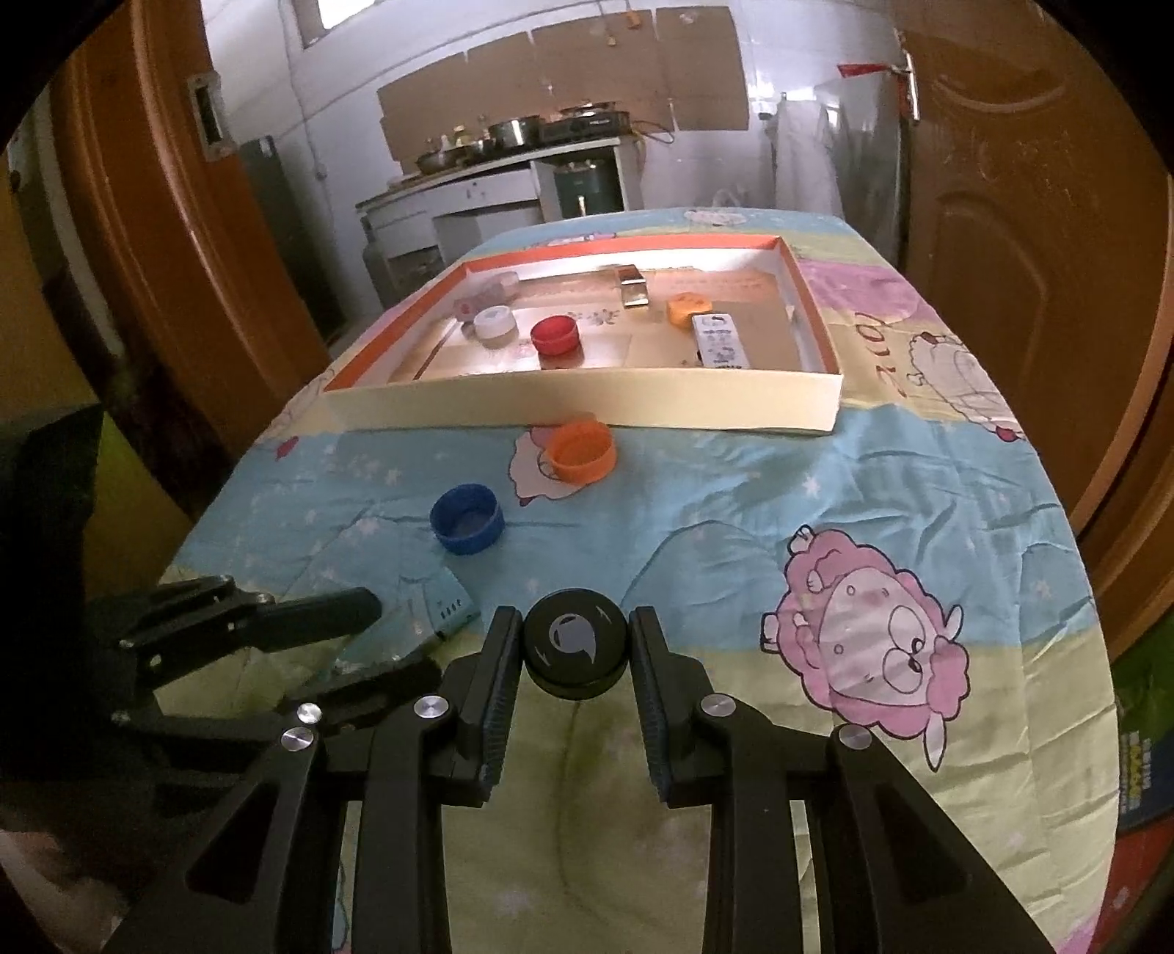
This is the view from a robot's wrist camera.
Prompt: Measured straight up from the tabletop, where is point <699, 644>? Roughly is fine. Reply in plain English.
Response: Its height is 0 inches.

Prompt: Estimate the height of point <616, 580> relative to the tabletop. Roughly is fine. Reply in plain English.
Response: It's 0 inches up.

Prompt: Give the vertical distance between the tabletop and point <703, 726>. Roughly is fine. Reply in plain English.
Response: Its height is 2 inches.

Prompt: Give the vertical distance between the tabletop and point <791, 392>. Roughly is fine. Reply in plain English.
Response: Its height is 1 inch.

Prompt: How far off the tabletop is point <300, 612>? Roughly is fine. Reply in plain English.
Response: It's 1 inch up.

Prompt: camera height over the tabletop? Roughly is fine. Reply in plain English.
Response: It's 5 inches up.

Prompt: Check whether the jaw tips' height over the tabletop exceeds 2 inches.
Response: no

